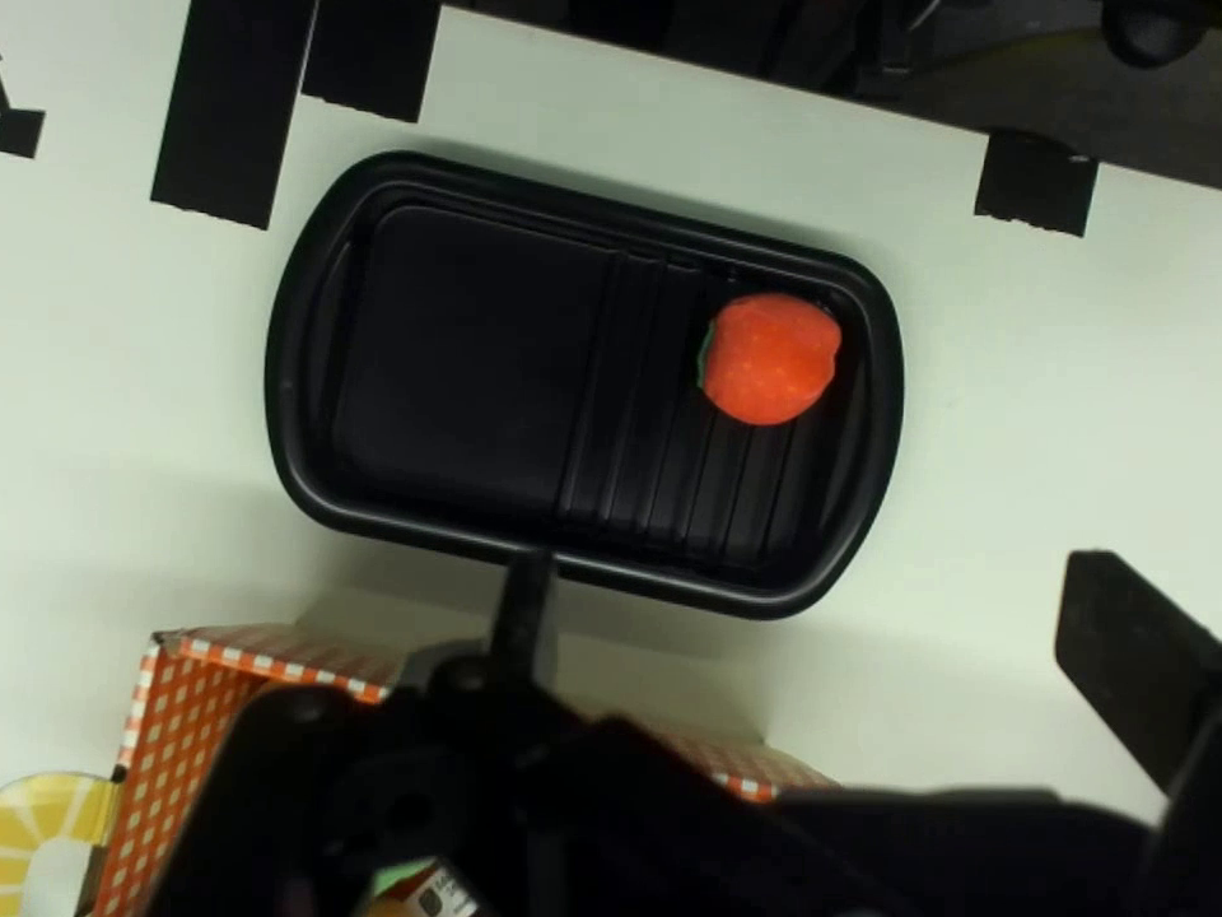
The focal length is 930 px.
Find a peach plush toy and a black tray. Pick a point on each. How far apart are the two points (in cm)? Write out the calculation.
Peach plush toy: at (772, 361), depth ≈ 35.2 cm
Black tray: at (890, 371), depth ≈ 38.0 cm
Gap across the image ≈ 5.3 cm
Depth gap = 38.0 - 35.2 = 2.8 cm
Straight-line distance = √(gap across the image² + depth gap²) = √(5.3² + 2.8²) = 6.0 cm
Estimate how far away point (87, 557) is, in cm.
41.2
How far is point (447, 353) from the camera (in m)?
0.403
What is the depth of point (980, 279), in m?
0.406
